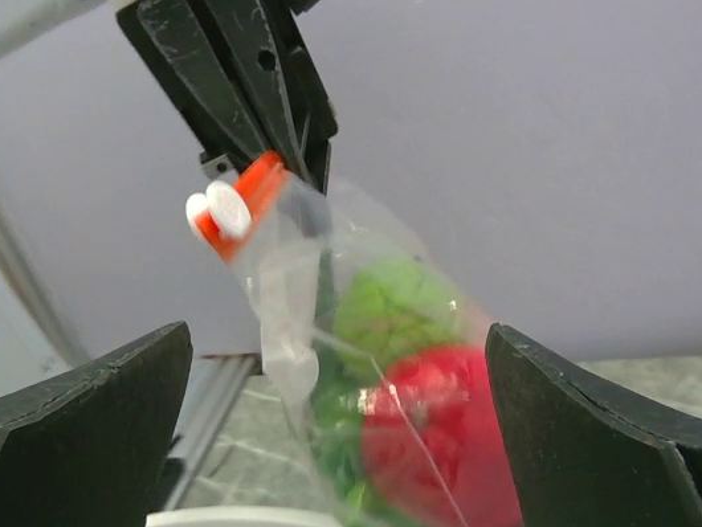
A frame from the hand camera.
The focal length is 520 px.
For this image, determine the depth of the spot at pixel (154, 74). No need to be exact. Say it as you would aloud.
Twenty-three centimetres.
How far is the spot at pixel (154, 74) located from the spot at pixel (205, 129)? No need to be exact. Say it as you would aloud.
Four centimetres.
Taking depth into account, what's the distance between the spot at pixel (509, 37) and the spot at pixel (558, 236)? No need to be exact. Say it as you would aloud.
Twenty-two centimetres.
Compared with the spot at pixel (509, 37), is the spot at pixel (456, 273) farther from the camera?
Yes.
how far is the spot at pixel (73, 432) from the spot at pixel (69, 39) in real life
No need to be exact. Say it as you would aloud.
Sixty-four centimetres.
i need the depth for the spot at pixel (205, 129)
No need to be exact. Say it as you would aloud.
Twenty-six centimetres.
